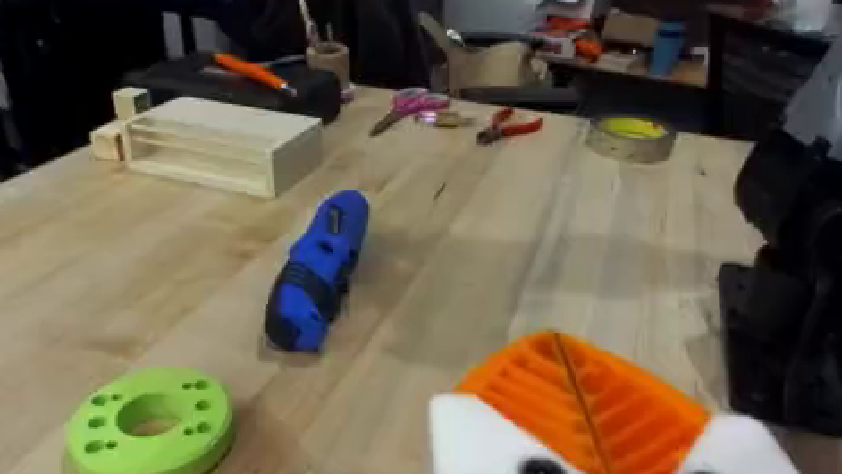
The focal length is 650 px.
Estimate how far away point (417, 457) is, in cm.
37.7
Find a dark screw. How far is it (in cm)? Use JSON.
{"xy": [540, 473], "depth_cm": 11.5}
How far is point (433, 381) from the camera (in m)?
0.43
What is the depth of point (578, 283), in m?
0.55
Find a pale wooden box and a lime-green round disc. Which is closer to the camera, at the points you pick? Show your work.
Pale wooden box: pixel (235, 147), depth ≈ 66.5 cm
Lime-green round disc: pixel (151, 423), depth ≈ 38.6 cm
Compare the depths: 38.6 < 66.5
Closer to the camera: lime-green round disc
